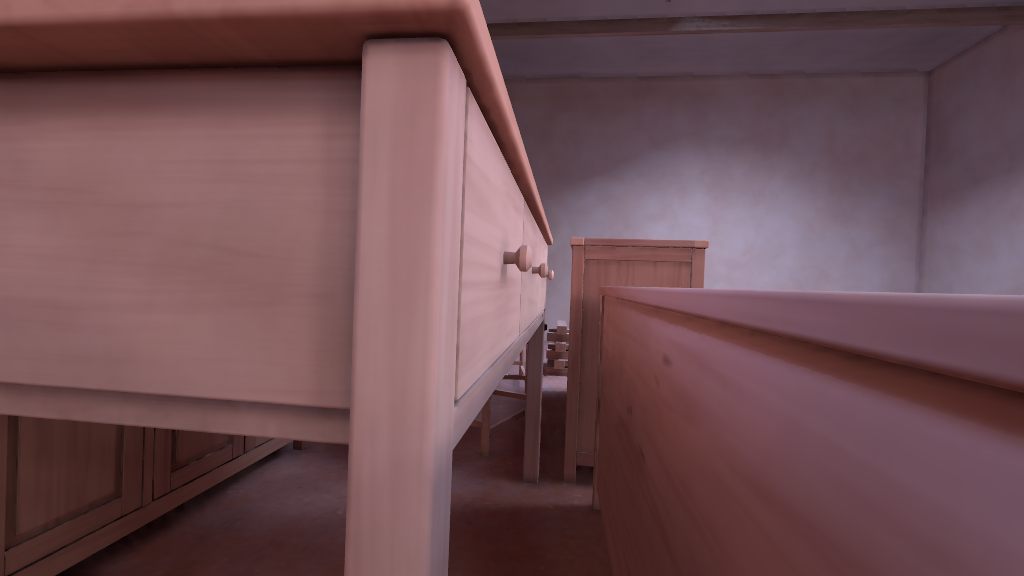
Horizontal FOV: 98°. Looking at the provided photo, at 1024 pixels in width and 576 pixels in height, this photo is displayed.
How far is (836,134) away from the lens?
4723mm

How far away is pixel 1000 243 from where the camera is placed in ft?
12.384

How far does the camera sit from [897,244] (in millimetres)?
4656

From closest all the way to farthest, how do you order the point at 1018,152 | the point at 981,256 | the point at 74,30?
1. the point at 74,30
2. the point at 1018,152
3. the point at 981,256

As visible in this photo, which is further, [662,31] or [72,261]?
[662,31]

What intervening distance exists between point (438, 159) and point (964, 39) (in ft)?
19.703

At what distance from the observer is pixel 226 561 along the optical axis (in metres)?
0.993

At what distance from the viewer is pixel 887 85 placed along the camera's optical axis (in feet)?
15.288

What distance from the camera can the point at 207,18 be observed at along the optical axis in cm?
23.5

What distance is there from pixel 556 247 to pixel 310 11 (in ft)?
16.116

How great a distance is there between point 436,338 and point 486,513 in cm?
116.8

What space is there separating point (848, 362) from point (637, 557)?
0.584 meters

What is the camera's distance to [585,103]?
5.041 metres

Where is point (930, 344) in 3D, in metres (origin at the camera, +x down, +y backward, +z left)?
(0.017, -0.137, -0.129)

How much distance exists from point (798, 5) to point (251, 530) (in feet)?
16.007

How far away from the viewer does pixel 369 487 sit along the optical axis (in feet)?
0.798

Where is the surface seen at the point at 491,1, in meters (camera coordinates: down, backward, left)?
(-2.404, -3.744, 0.172)

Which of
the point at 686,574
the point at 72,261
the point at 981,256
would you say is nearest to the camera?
the point at 72,261

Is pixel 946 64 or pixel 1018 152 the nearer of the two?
pixel 1018 152

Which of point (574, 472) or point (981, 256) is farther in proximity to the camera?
point (981, 256)

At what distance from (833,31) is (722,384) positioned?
16.758 ft

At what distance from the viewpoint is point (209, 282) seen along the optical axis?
0.943 ft

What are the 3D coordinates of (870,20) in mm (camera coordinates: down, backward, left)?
(-2201, -3671, -2949)
